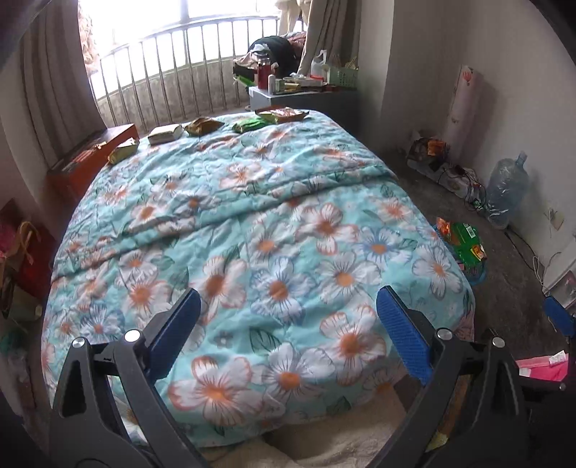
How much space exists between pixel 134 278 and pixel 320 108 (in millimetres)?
1205

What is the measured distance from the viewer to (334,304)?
0.639 feet

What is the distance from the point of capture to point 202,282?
0.684ft

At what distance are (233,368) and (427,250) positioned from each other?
9.59 inches

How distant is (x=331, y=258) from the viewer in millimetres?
229

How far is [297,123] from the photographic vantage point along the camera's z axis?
43.9 centimetres

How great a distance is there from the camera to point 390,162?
1.305 meters

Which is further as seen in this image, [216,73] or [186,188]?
[216,73]

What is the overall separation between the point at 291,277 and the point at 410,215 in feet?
0.618

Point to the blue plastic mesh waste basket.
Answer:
[472,277]

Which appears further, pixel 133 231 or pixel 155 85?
pixel 155 85

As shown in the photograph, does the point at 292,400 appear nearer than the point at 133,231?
Yes

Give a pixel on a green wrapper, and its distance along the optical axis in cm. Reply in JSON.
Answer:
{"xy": [464, 238], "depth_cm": 55.7}

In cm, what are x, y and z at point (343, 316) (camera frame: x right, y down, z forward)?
(4.9, 8.0, 18.5)

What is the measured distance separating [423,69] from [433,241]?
58.72 inches

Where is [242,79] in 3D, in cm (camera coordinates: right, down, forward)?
(-35.2, -111.0, 134.5)

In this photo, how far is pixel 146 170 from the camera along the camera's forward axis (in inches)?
13.05

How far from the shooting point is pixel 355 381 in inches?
5.97

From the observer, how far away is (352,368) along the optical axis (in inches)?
6.01
